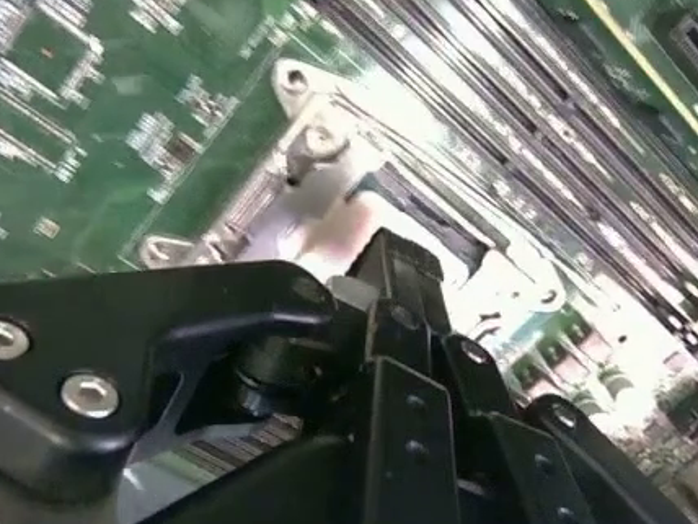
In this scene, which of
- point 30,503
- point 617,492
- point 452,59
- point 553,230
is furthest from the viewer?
point 553,230

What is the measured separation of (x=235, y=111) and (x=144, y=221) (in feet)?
0.12

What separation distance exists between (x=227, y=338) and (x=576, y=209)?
0.375ft

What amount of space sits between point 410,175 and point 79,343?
0.10 m

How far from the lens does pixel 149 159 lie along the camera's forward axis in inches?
6.29

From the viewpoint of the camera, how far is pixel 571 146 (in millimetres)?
167

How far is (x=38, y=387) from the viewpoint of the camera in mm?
70

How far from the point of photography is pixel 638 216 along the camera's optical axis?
179 mm

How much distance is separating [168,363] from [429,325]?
0.06m

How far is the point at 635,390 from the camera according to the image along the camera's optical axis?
20.2cm

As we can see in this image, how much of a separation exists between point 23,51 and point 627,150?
148mm

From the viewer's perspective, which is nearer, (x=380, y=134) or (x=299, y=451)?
(x=299, y=451)

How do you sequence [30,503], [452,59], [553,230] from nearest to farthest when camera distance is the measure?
[30,503]
[452,59]
[553,230]

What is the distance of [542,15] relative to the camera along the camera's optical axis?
5.98 inches

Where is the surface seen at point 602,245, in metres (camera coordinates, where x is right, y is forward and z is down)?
(0.072, 0.183, -0.004)

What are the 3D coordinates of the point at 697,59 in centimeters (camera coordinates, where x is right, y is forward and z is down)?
(8.2, 15.4, -4.7)

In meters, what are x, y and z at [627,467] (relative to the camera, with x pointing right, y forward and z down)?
(0.049, 0.110, 0.036)

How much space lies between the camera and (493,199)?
0.565 ft

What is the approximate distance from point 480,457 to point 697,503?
0.534 ft

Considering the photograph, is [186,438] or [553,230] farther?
[553,230]

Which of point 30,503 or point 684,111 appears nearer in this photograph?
point 30,503

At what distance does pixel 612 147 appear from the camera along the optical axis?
0.17m

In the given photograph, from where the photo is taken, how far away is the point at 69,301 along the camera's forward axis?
0.278ft
